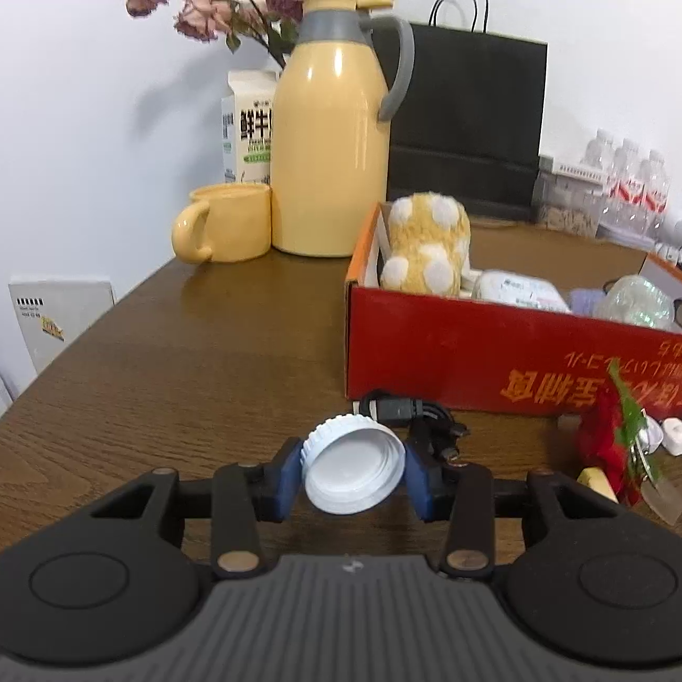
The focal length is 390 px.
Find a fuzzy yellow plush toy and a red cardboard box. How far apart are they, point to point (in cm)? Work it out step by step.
Fuzzy yellow plush toy: pixel (428, 249), depth ≈ 25.4 cm
Red cardboard box: pixel (525, 368), depth ≈ 19.5 cm
Offset across the image ≈ 8.7 cm
Depth offset = 25.4 − 19.5 = 5.9 cm
Total distance = √(offset across the image² + depth offset²) = √(8.7² + 5.9²) = 10.5 cm
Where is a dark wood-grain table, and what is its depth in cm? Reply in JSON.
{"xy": [189, 378], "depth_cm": 23.6}
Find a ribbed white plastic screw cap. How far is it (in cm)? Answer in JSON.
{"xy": [354, 465], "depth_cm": 14.8}
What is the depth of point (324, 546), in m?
0.144
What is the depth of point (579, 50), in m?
0.449
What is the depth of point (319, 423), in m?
0.209
